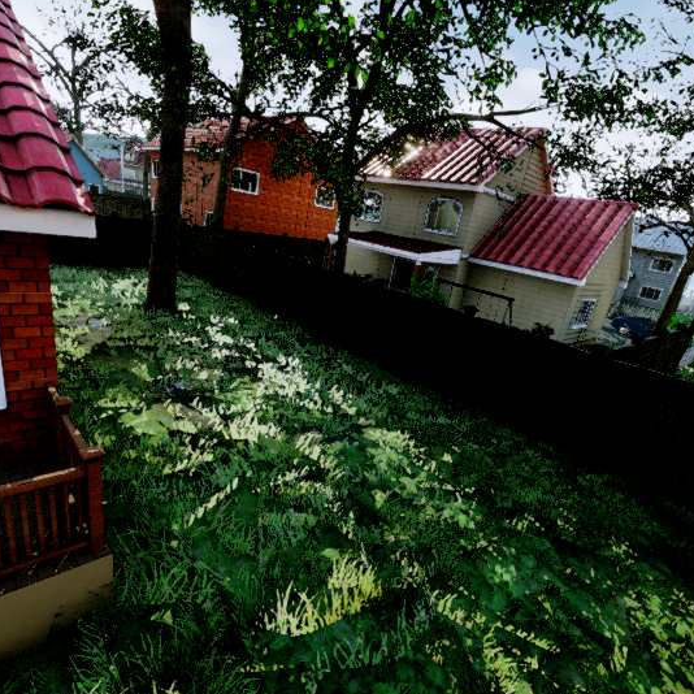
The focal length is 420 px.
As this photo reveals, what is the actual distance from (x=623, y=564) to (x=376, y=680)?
4201 millimetres

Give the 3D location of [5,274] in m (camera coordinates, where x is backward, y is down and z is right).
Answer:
(-4.30, -0.72, -3.48)

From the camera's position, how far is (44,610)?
3.57 m

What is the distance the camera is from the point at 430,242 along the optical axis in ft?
69.0

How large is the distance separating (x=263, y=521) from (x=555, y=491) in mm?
5174

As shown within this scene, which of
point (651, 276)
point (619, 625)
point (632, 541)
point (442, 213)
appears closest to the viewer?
point (619, 625)

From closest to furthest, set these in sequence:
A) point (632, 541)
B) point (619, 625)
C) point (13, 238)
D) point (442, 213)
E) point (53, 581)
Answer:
point (53, 581) → point (13, 238) → point (619, 625) → point (632, 541) → point (442, 213)

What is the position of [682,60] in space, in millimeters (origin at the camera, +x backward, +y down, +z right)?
(-11292, -7445, 8767)

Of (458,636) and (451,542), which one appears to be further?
(451,542)

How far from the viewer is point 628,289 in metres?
46.3

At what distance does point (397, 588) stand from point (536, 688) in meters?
1.66

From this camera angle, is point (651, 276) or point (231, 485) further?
point (651, 276)

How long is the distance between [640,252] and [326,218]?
3507cm

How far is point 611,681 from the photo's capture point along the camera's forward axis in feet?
13.8

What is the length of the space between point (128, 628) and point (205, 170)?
3022 cm

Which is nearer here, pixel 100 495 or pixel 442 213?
pixel 100 495

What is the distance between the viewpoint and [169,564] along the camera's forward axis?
4701 millimetres

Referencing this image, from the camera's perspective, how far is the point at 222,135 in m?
29.2

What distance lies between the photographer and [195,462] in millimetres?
6531

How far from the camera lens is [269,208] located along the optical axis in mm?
30343

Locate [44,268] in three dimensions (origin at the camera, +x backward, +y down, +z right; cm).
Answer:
(-451, -83, -323)

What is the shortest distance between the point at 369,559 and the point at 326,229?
31680 millimetres

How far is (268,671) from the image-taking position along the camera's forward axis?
3730 millimetres
